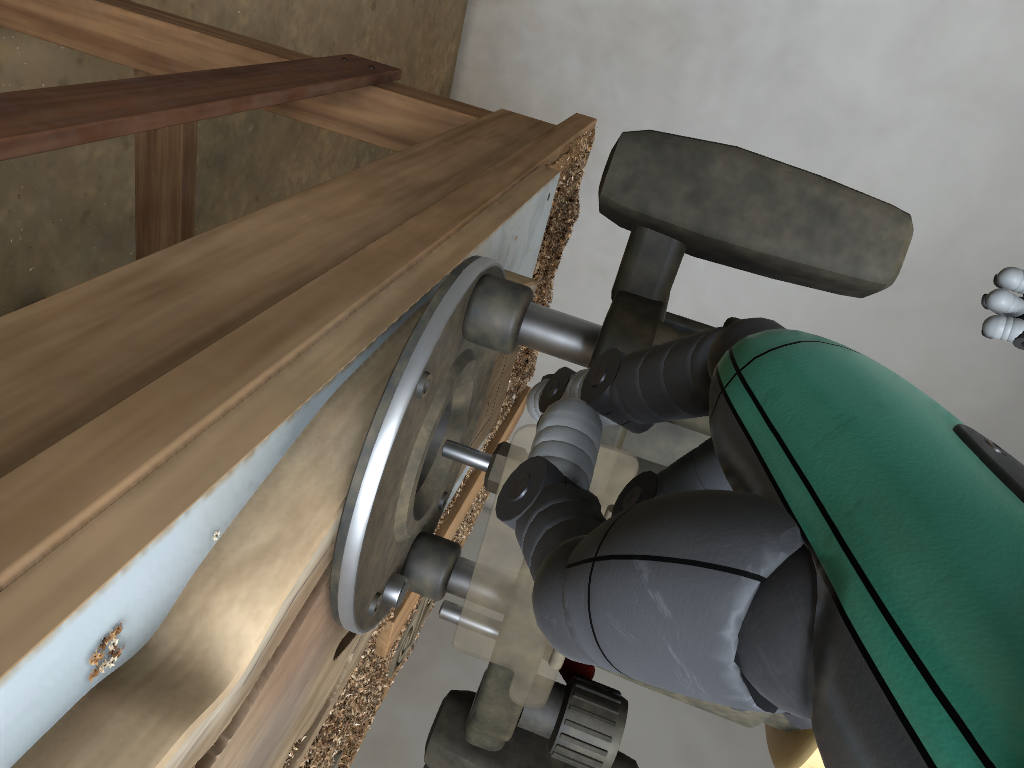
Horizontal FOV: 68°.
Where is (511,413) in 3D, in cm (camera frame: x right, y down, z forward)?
(-0.1, 3.9, 100.4)

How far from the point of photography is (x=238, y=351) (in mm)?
280

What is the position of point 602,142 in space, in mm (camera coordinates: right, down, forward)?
(320, -854, 2667)

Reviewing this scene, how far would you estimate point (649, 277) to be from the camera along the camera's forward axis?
0.28m

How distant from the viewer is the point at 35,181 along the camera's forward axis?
1.10 meters

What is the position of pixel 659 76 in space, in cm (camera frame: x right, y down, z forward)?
(49.4, -103.1, 252.8)

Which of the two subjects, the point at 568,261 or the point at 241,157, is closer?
the point at 241,157

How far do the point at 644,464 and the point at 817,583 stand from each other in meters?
0.19

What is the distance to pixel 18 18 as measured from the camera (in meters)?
0.93

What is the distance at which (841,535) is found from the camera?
88 millimetres

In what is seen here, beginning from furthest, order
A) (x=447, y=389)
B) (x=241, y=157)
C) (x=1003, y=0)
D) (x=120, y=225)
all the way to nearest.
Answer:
(x=1003, y=0)
(x=241, y=157)
(x=120, y=225)
(x=447, y=389)

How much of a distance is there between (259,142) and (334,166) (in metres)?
0.40

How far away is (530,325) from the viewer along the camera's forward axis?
0.30m

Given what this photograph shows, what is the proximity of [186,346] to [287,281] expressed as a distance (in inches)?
3.20

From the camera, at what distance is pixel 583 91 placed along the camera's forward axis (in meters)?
2.61

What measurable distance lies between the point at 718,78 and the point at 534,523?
103.98 inches

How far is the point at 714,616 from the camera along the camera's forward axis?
0.09 meters

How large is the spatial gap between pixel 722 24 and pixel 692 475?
261.6 centimetres

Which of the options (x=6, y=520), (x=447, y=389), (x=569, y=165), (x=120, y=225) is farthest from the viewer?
(x=120, y=225)

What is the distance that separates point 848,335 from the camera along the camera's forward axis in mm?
2734

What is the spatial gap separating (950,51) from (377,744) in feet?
9.10

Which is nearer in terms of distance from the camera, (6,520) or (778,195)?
(6,520)

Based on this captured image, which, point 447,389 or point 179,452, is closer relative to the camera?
point 179,452
